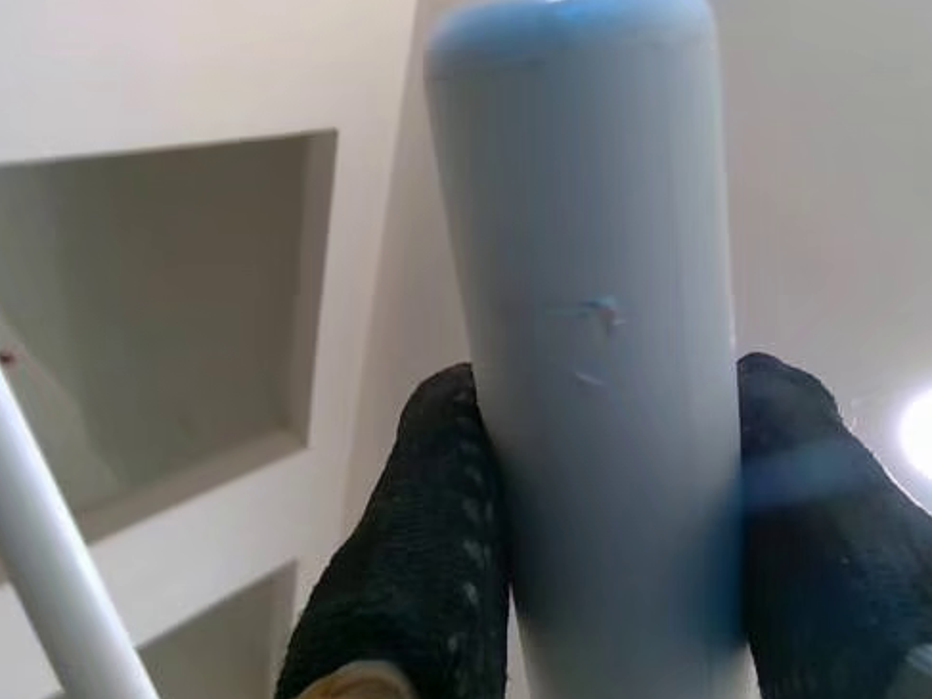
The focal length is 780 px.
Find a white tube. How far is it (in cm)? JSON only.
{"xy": [576, 90], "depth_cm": 6.2}
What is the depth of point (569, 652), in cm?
8.2
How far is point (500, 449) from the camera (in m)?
0.08
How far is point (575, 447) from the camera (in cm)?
7.2
